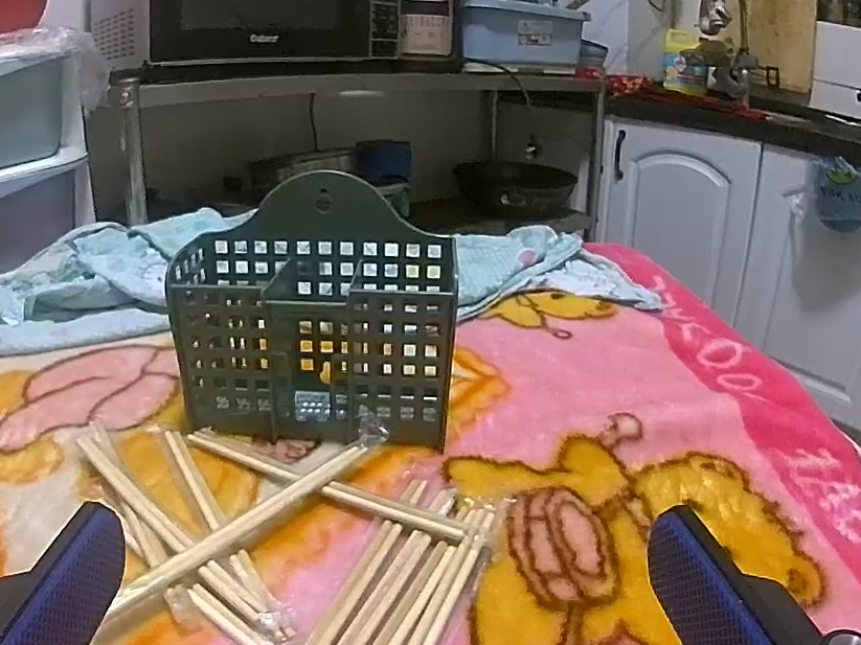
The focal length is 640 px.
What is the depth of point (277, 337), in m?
0.383
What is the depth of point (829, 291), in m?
1.178
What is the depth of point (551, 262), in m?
0.720
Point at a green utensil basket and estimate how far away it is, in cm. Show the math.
Pixel: (316, 326)
Edges: (166, 299), (456, 315)
Apparent size = √((456 − 166)² + (315 − 299)²) = 290 px
Actual size ≈ 17.5 cm
Depth = focal length × actual size ÷ apparent size = 640 × 17.5 ÷ 290 = 38.6 cm
